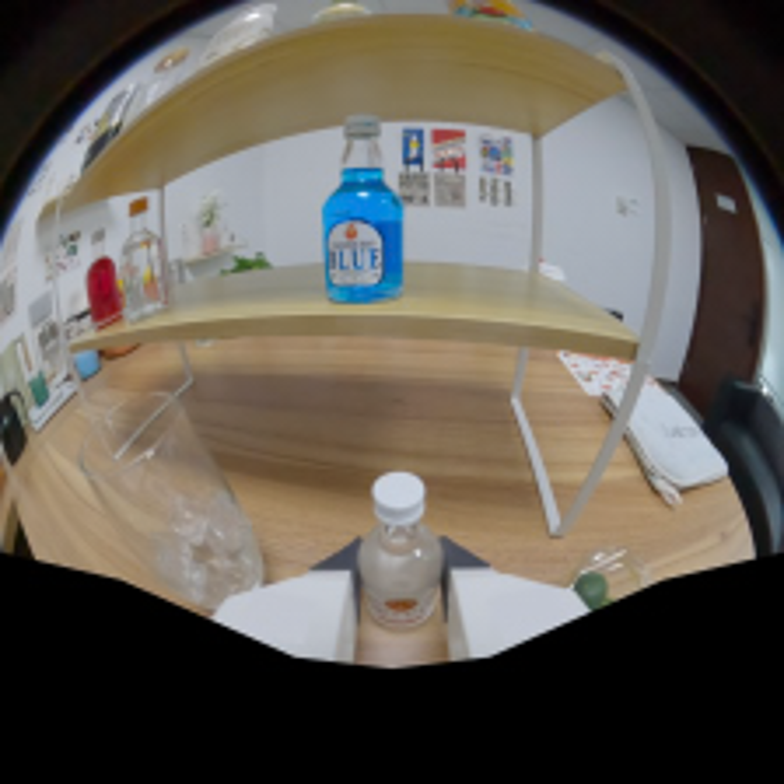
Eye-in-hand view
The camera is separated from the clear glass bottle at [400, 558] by 95 mm.
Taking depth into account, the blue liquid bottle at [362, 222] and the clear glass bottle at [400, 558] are 135 mm apart.
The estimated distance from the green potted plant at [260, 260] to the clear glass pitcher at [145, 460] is 1439 mm.
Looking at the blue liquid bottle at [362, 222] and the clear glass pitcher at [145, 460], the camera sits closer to the clear glass pitcher.
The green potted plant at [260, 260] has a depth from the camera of 1246 mm.
